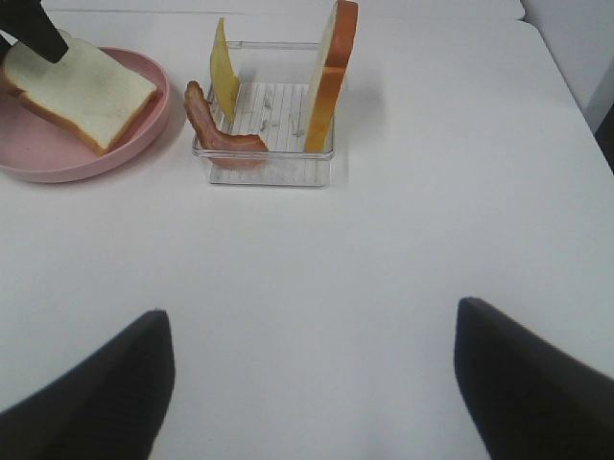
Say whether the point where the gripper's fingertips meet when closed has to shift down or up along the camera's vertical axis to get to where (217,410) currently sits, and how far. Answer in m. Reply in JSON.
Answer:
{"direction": "down", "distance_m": 0.106}

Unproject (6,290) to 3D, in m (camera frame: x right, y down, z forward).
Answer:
(-0.247, 0.064, 0.398)

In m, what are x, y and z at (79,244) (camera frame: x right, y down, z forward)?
(-0.202, 0.029, 0.428)

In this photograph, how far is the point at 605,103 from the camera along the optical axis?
1.747ft

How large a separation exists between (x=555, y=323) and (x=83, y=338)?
1.190 feet

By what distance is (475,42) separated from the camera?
2.060 ft

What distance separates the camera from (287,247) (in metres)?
0.423

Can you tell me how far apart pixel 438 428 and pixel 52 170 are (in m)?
0.393

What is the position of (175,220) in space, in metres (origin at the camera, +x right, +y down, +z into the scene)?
(-0.122, 0.008, 0.445)

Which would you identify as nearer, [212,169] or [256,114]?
[212,169]

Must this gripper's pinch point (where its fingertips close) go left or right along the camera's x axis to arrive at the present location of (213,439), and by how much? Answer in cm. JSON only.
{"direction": "left", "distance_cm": 6.3}

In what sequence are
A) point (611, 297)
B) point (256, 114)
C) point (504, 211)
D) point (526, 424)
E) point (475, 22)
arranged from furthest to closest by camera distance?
point (475, 22) → point (256, 114) → point (504, 211) → point (611, 297) → point (526, 424)

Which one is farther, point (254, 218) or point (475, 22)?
point (475, 22)

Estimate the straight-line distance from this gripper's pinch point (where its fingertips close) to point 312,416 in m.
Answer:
0.236

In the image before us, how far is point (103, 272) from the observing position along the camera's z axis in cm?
40.8

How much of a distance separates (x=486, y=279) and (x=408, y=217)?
0.286ft

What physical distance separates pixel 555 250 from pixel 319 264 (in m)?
0.204

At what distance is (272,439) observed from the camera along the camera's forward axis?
0.321 meters

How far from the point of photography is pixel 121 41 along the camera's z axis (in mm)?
636

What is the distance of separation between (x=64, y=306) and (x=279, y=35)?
1.414 ft

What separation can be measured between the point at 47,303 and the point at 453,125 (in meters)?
0.428

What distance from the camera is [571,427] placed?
0.073 meters

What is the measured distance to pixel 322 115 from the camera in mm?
453

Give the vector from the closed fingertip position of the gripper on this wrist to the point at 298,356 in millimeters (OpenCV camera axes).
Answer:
(-6, 76, 237)

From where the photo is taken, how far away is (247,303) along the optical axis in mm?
388

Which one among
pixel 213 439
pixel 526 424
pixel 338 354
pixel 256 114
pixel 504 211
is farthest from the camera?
pixel 256 114

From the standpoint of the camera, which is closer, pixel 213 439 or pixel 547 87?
pixel 213 439
